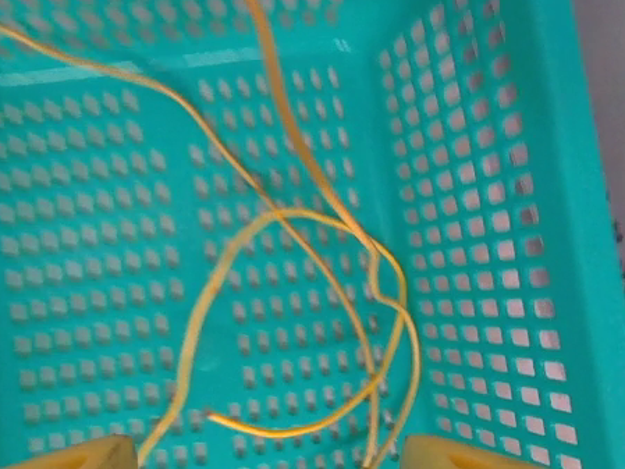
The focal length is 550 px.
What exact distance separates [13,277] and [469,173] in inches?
7.83

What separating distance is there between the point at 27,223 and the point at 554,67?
21.6 centimetres

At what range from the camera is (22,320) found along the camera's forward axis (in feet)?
0.762

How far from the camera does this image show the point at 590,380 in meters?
0.174

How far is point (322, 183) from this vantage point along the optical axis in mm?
262

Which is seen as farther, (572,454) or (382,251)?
(382,251)

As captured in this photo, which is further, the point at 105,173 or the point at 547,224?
the point at 105,173

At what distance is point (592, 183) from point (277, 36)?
154 mm

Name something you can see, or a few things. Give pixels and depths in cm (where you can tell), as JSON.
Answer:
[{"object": "yellow cables", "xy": [329, 274]}, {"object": "teal basket wall", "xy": [489, 194], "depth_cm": 20.7}]

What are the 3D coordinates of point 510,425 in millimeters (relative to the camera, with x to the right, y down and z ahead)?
(74, 72, 210)

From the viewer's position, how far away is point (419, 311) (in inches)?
10.12

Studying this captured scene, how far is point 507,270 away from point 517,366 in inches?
1.40

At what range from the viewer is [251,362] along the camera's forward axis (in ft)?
0.820

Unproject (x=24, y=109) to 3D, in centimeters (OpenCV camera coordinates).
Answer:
(-13.1, -5.7, 24.0)

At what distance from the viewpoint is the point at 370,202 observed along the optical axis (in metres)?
0.267

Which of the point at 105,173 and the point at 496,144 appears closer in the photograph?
the point at 496,144

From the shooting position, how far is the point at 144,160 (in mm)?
249

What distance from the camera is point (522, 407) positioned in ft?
0.664
